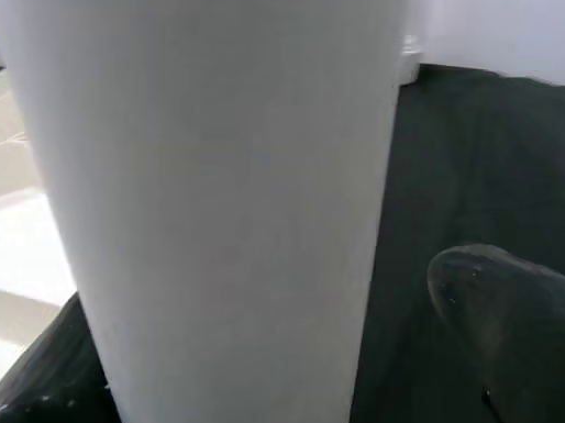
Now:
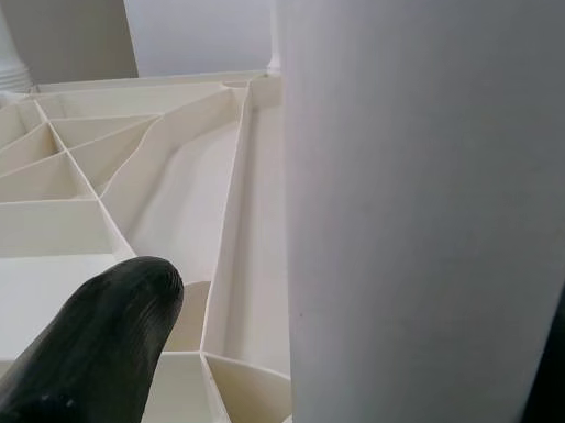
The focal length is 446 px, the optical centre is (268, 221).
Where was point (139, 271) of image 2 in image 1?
on the gripper
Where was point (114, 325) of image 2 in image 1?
on the gripper
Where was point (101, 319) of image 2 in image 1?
on the gripper
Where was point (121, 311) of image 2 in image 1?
on the gripper
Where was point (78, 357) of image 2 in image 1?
on the gripper
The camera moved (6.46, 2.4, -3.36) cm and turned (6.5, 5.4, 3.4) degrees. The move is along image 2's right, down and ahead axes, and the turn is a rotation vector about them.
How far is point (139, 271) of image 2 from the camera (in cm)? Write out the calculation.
In image 1: it moves with the camera, so can't triangulate
Depth ~ 8.3 cm
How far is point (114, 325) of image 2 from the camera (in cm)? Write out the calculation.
In image 1: it moves with the camera, so can't triangulate
Depth ~ 6.8 cm
